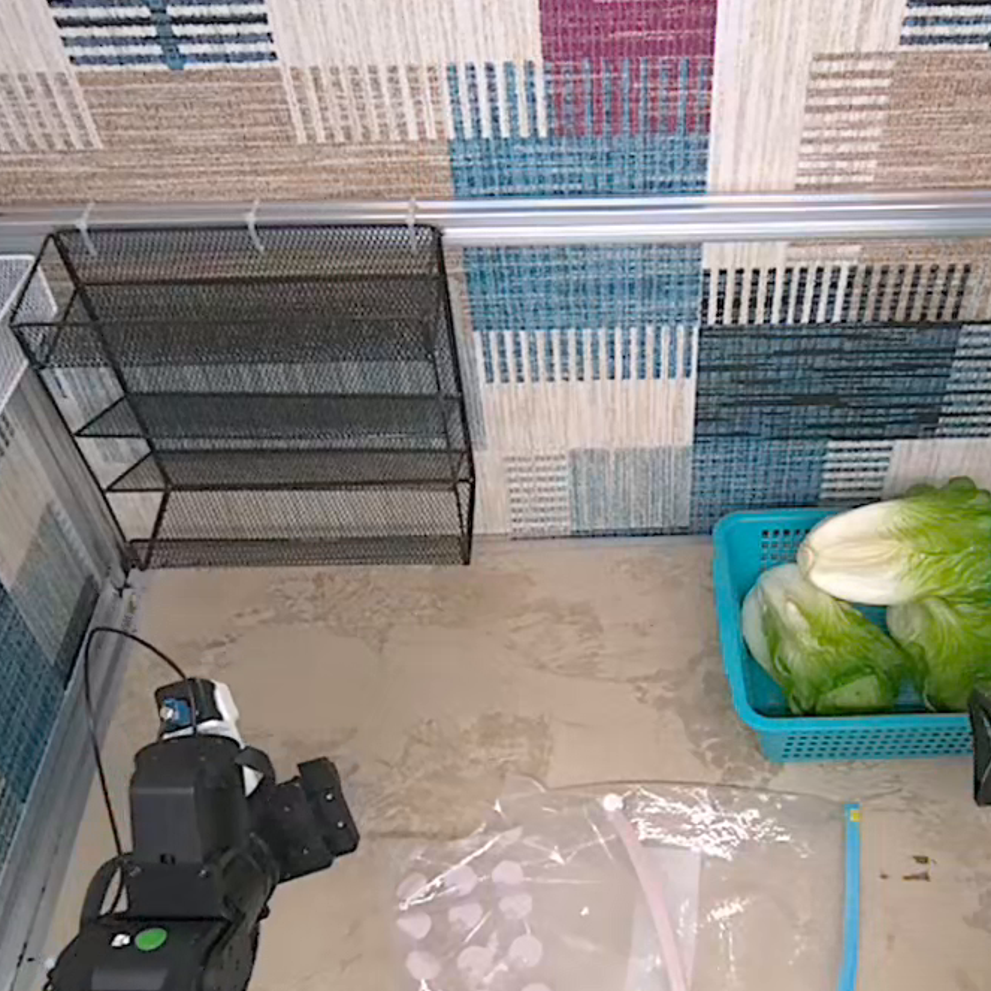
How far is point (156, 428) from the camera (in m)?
1.116
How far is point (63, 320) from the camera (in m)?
0.942
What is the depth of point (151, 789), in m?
0.598
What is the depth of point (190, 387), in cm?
111.1
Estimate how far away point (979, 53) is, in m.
0.873
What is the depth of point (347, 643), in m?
1.155
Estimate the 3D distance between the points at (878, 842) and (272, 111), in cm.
78.5
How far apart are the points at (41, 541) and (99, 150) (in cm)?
39.8
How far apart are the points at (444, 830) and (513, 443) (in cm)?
41.0
